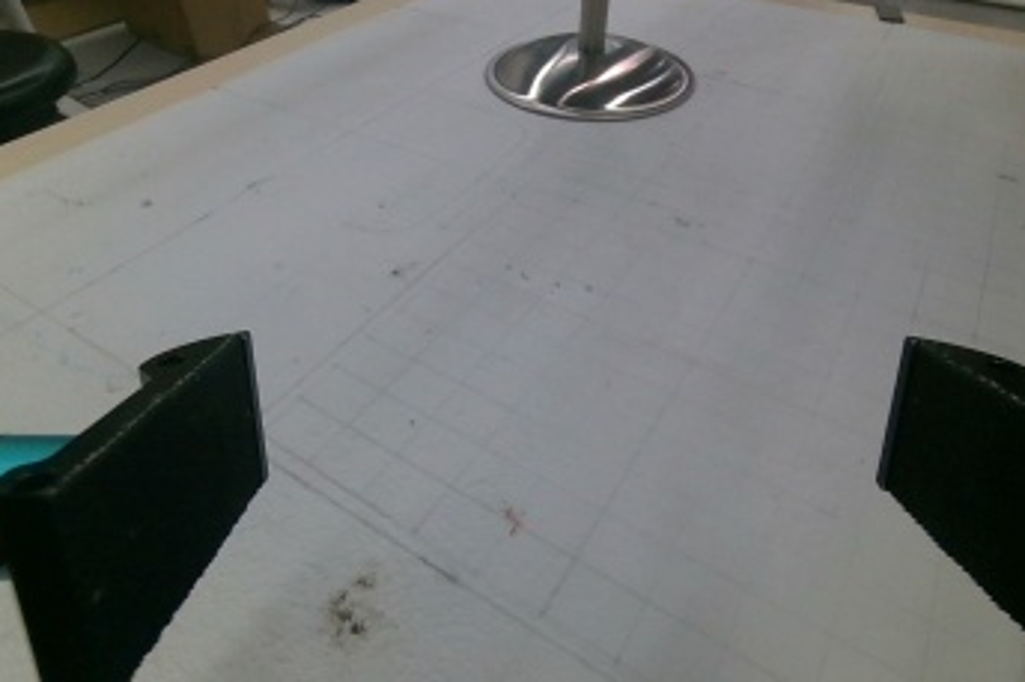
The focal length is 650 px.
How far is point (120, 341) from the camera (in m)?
0.268
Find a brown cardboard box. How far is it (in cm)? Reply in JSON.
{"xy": [192, 7], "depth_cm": 193.0}
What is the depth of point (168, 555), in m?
0.070
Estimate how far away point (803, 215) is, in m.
0.338
